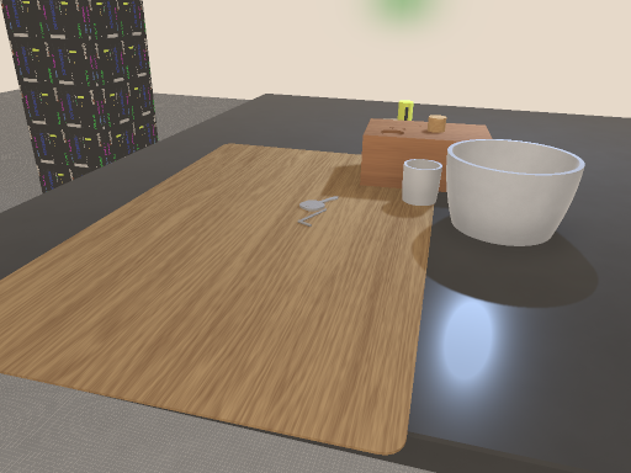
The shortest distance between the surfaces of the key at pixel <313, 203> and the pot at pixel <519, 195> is 13.7 cm.
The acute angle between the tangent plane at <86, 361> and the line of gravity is 90 degrees.
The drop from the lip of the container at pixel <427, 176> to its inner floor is 4.3 cm.
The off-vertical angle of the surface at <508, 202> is 8 degrees.
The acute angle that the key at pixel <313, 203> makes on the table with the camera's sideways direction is 43 degrees.
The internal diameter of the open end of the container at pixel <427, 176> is 4.1 cm.
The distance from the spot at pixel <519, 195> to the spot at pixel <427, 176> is 13.5 cm.
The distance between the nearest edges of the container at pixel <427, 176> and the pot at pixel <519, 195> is 1.8 cm.
